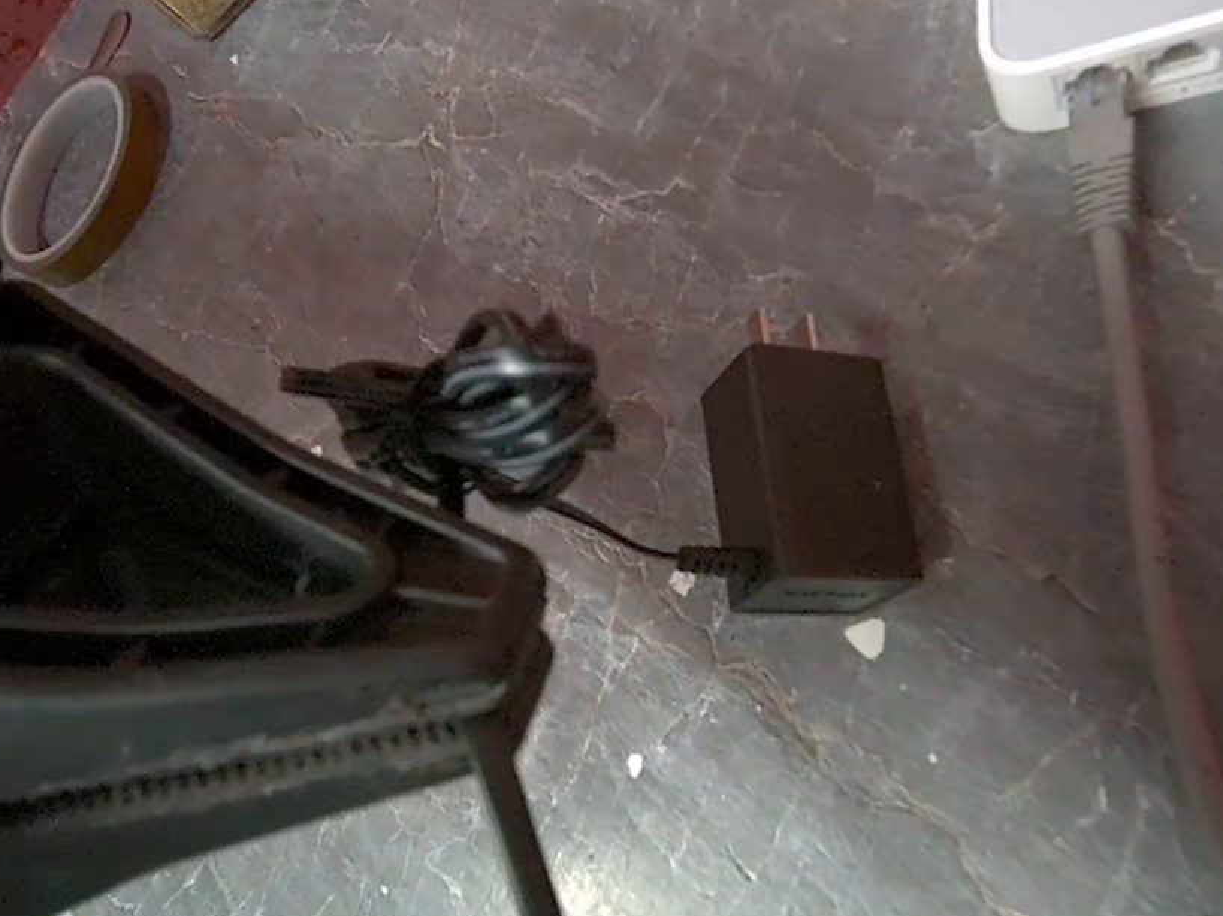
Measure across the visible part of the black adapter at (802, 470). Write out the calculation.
Real size: about 4.2 cm
Edges: (713, 484), (900, 456)
Size in the image = sqrt((900 - 713)^2 + (484 - 456)^2) = 189 px
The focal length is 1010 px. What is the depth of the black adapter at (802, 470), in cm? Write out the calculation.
Depth = focal length * real size / size in the image = 1010 * 4.2 / 189 = 22.4 cm
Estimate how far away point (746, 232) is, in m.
0.268
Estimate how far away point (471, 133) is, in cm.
33.2
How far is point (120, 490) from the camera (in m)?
0.116
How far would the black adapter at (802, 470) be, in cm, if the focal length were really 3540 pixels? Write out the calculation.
Depth = focal length * real size / size in the image = 3540 * 4.2 / 189 = 78.7 cm
